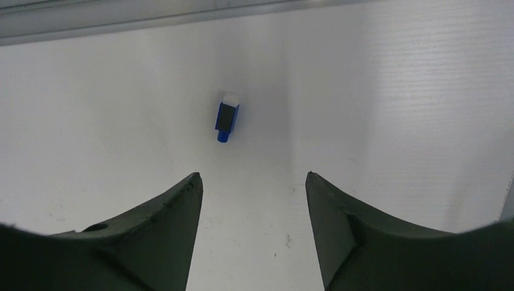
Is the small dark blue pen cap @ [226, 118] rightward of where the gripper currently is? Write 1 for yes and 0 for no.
0

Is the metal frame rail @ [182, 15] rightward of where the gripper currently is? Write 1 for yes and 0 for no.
0

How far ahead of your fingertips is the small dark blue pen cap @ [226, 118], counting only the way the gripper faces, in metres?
0.066 m

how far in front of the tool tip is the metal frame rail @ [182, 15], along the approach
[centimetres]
12.0 cm

